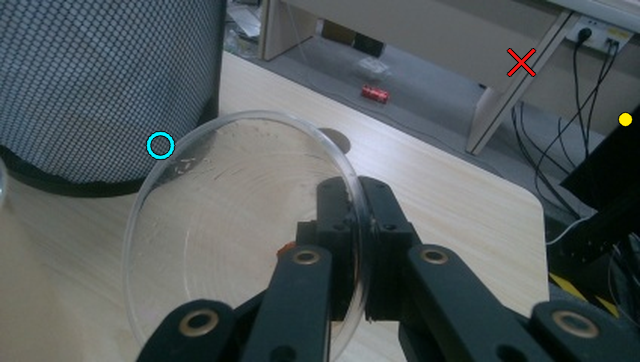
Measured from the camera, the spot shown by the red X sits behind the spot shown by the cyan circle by 3.3 feet.
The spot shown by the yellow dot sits 3.5 feet from the camera.
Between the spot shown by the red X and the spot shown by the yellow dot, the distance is 1.3 feet.
